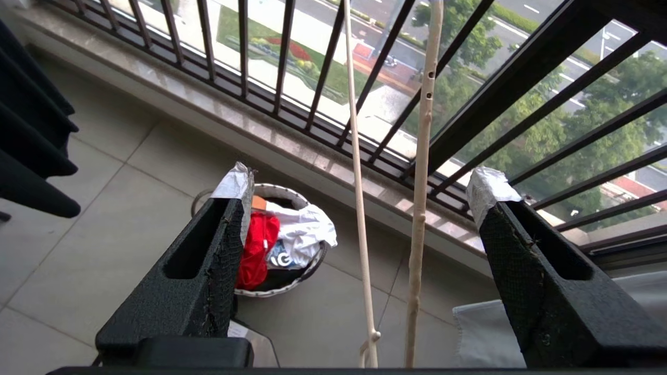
| foreground pick, the point at (x=54, y=303) vs the red garment seen at (x=255, y=249) | The red garment seen at (x=255, y=249) |
| the laundry basket seen at (x=268, y=294) depth (from camera) | 0.955 m |
| true distance the point at (x=149, y=188) to the laundry basket seen at (x=268, y=294) | 0.717 m |
| depth at the point at (x=149, y=188) | 1.327 m |
| line length the point at (x=471, y=125) to the red garment seen at (x=255, y=249) | 0.662 m |
| estimated depth of the point at (x=340, y=208) | 1.430 m |
